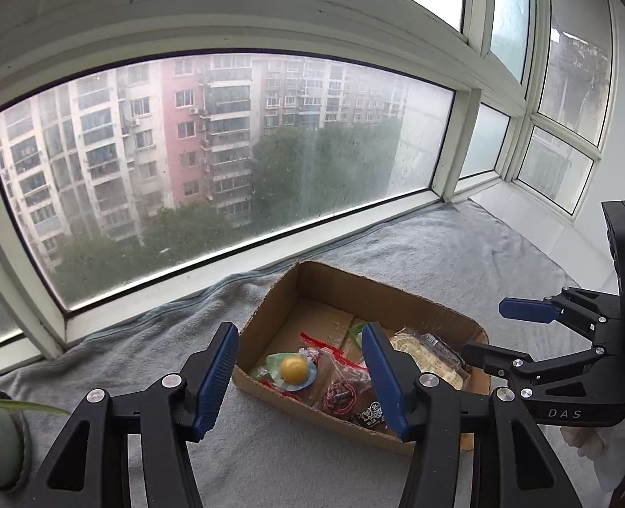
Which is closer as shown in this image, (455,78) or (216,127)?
(216,127)

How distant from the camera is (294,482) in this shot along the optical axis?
18.4cm

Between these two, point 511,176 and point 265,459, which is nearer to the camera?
point 265,459

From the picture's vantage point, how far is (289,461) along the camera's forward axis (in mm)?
202

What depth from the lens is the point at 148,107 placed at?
21.1cm

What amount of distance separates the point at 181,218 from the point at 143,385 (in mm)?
209

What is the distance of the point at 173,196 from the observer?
291mm

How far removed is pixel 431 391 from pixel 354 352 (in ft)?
0.806

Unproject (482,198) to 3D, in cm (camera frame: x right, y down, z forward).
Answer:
(55.2, -17.8, 74.9)

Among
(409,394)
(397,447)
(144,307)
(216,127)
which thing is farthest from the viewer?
(144,307)

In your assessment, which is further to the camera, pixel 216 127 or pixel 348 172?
pixel 348 172

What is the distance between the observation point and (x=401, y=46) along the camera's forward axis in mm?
274

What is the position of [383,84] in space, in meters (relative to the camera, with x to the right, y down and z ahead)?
(0.123, -0.283, 0.383)

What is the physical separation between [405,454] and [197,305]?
30.1cm

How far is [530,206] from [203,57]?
1184 millimetres

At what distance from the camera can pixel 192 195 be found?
12.08 inches

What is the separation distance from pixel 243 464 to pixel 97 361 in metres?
0.213

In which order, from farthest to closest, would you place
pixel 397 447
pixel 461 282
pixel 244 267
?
1. pixel 461 282
2. pixel 244 267
3. pixel 397 447

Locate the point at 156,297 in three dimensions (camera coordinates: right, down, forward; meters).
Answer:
(-0.206, 0.057, 0.315)

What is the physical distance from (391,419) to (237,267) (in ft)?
1.095

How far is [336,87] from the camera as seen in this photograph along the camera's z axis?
338 mm

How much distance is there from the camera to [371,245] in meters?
0.481

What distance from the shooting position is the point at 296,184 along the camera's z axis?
402 millimetres
